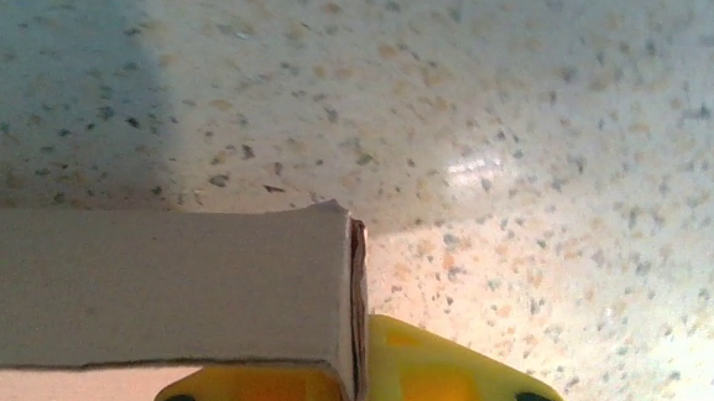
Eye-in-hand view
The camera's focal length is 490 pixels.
Query: Tell me the horizontal and vertical moves to align the end effector with the paper box near 57,290.
Result: left by 4.6 cm / up by 2.2 cm
